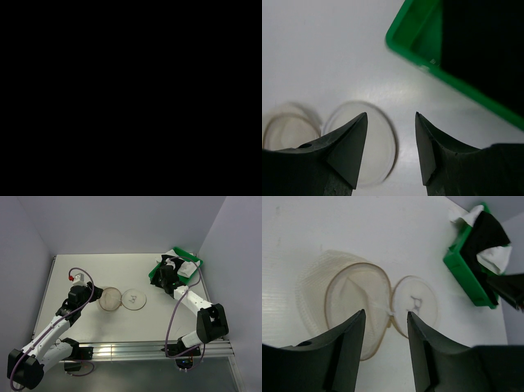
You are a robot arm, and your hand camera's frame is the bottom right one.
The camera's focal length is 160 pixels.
(1) The green tray at (461, 273) within 30 inches of the fingers' ends?
Solution: Yes
(2) how far forward must the claw go to be level with the bag at (355, 305)
[inches] Answer in a sentence.
Solution: The remaining forward travel before the fingers are even with the bag at (355, 305) is 4.0 inches.
(3) From the wrist camera view, is the bag at (355, 305) on the gripper's left side?
Solution: Yes
